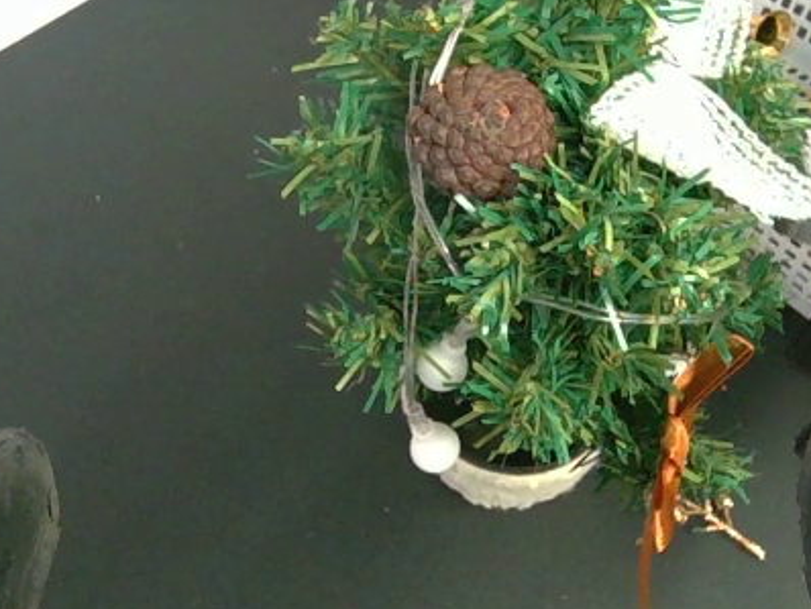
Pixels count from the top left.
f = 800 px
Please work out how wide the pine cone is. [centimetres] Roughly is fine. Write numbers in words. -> four centimetres
